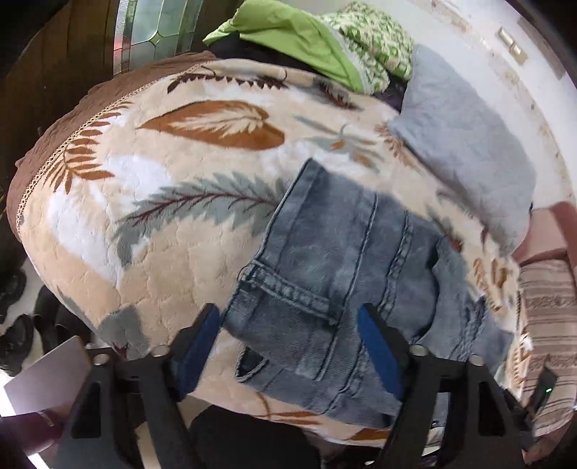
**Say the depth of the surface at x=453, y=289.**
Its depth is about 19.6cm.

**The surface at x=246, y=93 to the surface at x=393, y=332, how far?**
About 33.8cm.

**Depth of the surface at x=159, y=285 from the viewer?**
Approximately 13.1cm.

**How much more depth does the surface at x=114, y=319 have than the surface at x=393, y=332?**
Something like 3.3cm.

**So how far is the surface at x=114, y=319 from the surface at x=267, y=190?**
16.6cm

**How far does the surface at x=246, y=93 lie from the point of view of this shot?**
The surface at x=246, y=93 sits about 26.5cm away.

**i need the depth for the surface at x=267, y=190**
19.6cm, roughly.

